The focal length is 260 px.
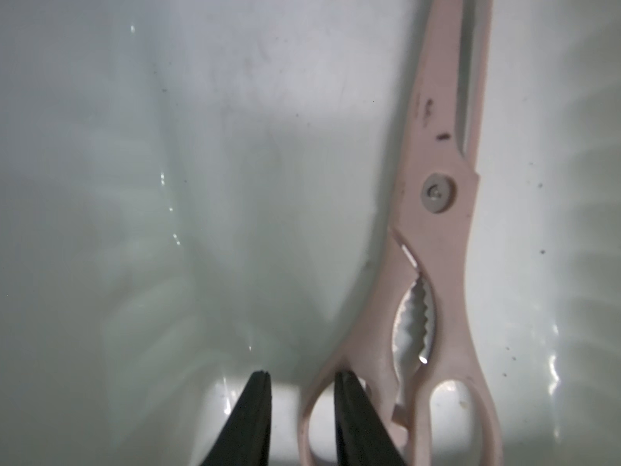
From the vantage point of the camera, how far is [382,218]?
0.297ft

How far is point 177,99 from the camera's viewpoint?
85 millimetres

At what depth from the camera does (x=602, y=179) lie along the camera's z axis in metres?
0.084

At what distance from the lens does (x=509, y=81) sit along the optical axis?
84 millimetres

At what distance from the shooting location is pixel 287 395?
10.2 centimetres

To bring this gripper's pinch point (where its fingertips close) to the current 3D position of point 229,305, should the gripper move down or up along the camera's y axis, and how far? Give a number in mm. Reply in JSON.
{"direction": "up", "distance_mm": 26}

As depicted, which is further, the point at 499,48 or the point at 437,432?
the point at 437,432

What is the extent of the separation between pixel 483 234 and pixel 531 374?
0.175 feet

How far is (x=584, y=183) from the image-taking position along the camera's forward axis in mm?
86

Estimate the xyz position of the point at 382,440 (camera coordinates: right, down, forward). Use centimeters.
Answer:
(1.7, 4.7, 6.3)

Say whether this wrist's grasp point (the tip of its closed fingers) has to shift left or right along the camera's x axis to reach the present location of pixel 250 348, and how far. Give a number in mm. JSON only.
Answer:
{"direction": "left", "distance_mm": 20}

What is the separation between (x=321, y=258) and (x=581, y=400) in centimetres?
10.7

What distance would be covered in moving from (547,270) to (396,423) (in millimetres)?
74

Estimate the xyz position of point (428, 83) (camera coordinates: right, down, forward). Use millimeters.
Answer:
(36, -43, 81)

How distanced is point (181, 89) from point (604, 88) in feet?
0.417

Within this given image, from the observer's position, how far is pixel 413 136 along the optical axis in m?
0.083

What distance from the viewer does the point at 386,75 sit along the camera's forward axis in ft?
0.276

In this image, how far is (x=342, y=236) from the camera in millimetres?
92

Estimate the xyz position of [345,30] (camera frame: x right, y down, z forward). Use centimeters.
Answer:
(1.1, -5.9, 8.3)

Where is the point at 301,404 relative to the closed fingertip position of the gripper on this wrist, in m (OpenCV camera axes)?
(-0.001, 0.012, 0.007)

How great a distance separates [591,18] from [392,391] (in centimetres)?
12.3

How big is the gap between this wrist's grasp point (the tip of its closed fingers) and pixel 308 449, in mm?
32

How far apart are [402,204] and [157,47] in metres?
0.092
